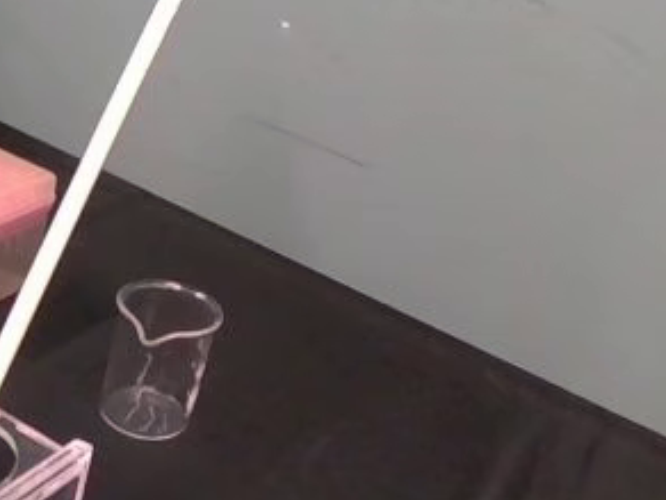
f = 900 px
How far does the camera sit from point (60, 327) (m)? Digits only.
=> 0.388
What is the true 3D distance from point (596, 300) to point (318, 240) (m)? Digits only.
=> 0.251
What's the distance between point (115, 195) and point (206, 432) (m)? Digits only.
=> 0.208
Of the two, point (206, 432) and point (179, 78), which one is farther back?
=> point (179, 78)
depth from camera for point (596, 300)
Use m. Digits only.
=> 0.742
